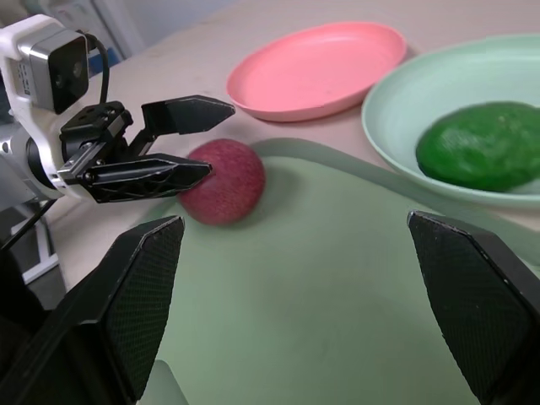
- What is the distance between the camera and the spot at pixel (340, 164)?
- Looking through the camera, the spot at pixel (340, 164) is about 26.1 cm away.
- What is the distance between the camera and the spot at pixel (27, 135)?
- Looking through the camera, the spot at pixel (27, 135) is about 23.5 cm away.
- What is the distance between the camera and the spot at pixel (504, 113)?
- Looking through the camera, the spot at pixel (504, 113) is about 18.3 cm away.
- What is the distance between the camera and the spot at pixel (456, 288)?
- Looking through the camera, the spot at pixel (456, 288) is about 7.6 cm away.
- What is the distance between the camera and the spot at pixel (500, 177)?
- Looking through the camera, the spot at pixel (500, 177) is about 18.2 cm away.
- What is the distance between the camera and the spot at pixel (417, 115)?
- Looking through the camera, the spot at pixel (417, 115) is about 26.9 cm away.
